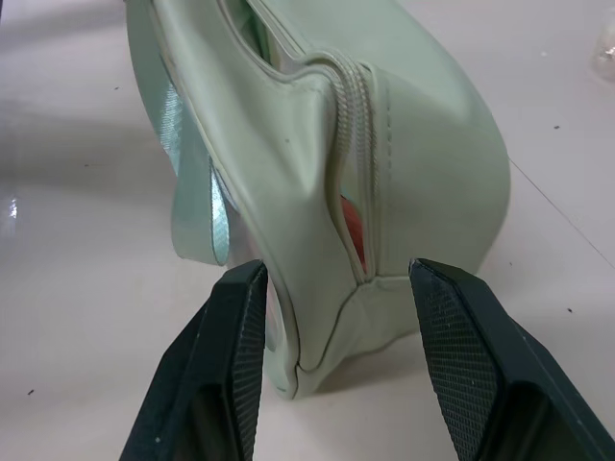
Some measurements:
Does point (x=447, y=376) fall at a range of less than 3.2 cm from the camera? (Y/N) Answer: N
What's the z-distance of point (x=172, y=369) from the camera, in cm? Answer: 6.3 cm
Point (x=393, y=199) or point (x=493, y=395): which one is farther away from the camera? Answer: Point (x=393, y=199)
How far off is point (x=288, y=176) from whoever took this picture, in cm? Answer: 9.7 cm
